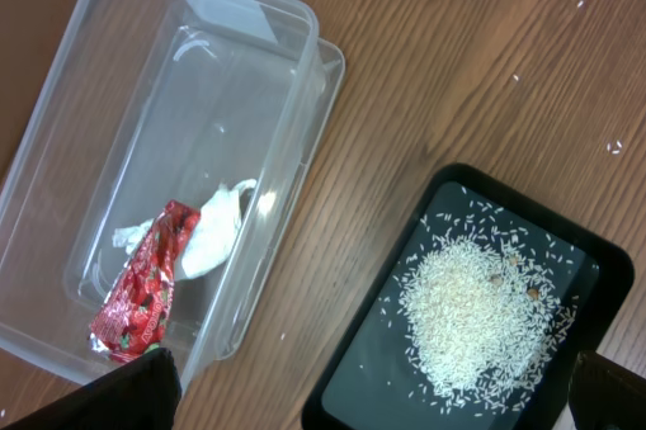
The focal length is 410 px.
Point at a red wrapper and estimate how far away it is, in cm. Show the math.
Pixel: (142, 289)
Endpoints: (110, 358), (198, 211)
Size in pixels = √((198 - 110)² + (358 - 211)²) = 171 px
True size ≈ 13.3 cm
Distance from the camera = focal length × true size / size in pixels = 410 × 13.3 / 171 = 31.9 cm
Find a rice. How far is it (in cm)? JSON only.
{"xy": [471, 317], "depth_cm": 37.7}
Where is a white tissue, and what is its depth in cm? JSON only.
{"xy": [212, 230], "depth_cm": 36.3}
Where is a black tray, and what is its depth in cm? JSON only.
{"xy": [352, 388], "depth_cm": 38.3}
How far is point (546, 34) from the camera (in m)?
0.386
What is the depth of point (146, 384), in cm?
8.2
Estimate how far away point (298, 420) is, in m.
0.388
